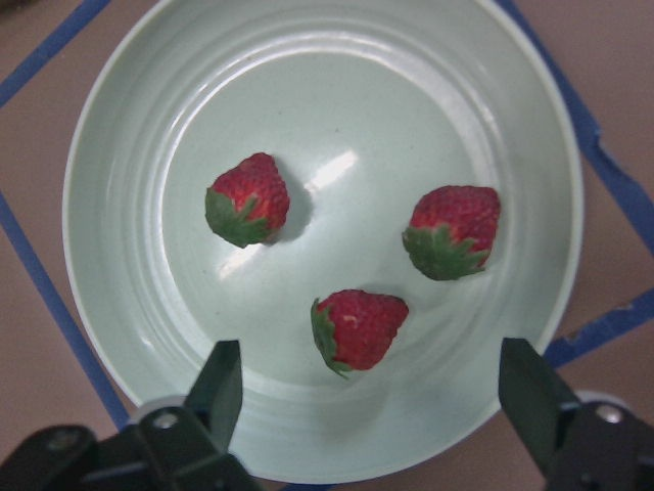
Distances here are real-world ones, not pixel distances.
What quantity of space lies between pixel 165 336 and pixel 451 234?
127 millimetres

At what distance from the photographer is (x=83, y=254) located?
19.8 cm

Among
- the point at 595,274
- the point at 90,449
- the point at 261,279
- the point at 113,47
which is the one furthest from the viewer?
the point at 113,47

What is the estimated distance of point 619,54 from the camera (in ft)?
0.536

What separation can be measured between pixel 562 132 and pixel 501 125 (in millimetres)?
20

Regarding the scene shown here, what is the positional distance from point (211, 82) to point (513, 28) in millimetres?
115

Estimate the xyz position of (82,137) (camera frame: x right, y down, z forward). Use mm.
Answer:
(-102, -43, 193)

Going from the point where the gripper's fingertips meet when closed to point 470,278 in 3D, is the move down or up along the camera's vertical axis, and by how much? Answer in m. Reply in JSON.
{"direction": "up", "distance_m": 0.026}

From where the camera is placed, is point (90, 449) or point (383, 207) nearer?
point (90, 449)

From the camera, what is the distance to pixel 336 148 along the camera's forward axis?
185mm

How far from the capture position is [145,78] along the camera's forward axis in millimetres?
192

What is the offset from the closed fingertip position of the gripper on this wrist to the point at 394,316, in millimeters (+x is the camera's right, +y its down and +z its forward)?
(10, -13, 11)

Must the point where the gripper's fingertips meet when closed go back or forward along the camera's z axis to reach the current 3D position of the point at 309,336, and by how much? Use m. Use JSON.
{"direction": "forward", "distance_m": 0.032}

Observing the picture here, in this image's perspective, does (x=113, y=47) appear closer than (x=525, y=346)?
No

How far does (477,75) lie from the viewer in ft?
0.536

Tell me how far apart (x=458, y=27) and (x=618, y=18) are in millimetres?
56

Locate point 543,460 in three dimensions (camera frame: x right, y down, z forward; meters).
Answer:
(0.054, 0.056, 0.123)

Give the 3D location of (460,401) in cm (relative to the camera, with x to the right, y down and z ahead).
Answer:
(4.4, 5.5, 16.8)

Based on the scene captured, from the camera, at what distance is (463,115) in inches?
6.65

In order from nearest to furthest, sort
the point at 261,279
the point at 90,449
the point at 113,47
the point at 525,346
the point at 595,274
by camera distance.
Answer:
1. the point at 90,449
2. the point at 525,346
3. the point at 595,274
4. the point at 261,279
5. the point at 113,47

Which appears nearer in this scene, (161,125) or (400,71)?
(400,71)

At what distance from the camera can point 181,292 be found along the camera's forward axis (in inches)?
8.02

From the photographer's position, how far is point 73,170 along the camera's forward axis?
0.195 m

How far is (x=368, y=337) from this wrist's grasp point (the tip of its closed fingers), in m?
0.009

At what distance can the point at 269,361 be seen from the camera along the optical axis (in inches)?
7.69

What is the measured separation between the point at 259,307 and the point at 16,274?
0.135 m
